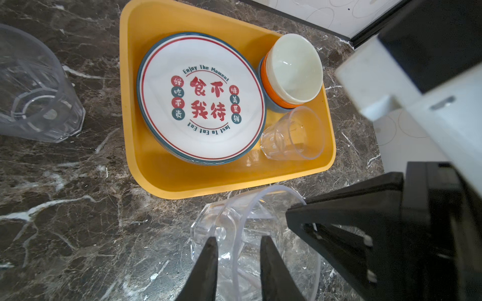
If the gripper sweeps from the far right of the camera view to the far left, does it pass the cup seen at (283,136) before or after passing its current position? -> Before.
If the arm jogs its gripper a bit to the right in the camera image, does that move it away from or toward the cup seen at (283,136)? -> Toward.
